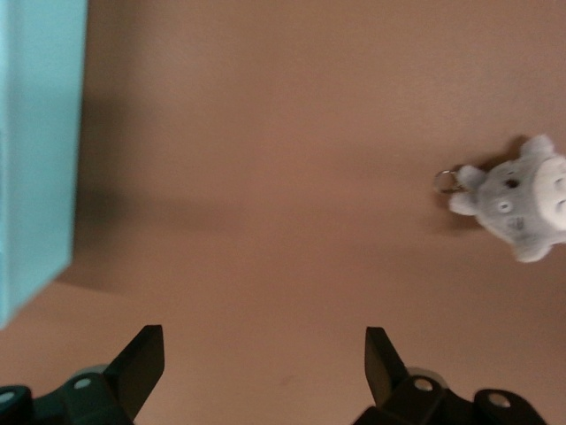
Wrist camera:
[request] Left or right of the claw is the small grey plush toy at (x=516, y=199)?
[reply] Right, I think.
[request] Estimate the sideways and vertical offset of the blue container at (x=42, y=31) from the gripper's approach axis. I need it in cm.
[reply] Shift 16.8 centimeters left and 18.9 centimeters up.
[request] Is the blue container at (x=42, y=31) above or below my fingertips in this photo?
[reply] The blue container at (x=42, y=31) appears above the fingertips in the photo.
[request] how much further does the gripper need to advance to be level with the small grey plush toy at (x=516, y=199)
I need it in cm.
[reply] 12.3 centimeters more.
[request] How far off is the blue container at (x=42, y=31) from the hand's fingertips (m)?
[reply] Estimated at 0.273 meters.
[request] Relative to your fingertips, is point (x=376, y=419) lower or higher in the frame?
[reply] Point (x=376, y=419) is lower in the frame.
